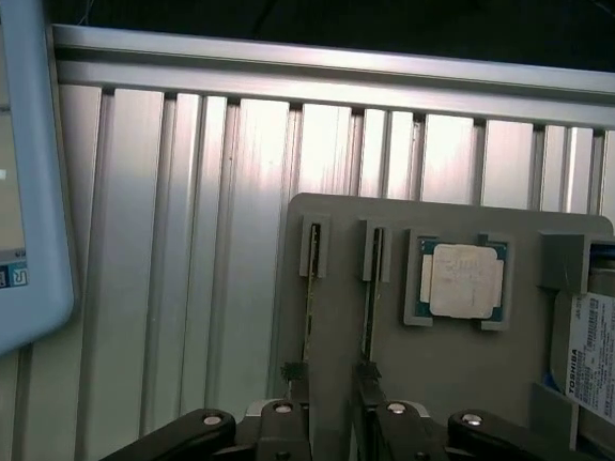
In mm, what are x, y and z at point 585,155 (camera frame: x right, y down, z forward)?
(181, -49, 274)

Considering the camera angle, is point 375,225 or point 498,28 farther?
point 498,28

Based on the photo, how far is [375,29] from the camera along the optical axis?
1081mm

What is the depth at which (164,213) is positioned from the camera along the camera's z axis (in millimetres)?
267

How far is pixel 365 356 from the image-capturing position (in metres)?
0.253

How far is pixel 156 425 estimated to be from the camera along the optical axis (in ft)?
0.856

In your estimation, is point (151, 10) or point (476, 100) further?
point (151, 10)

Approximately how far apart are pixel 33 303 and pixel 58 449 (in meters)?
0.104

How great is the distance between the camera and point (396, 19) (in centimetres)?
108.6

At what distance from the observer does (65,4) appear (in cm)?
109.7

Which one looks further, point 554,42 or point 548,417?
point 554,42

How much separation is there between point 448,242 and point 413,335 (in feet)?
0.202

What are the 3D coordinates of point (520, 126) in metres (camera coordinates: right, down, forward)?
(0.138, -0.067, 0.273)

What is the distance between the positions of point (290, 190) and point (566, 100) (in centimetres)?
19.1

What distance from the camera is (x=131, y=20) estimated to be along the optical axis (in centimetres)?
108.6

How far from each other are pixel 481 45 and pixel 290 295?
1.092 m

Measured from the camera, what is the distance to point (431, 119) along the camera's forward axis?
0.891 ft
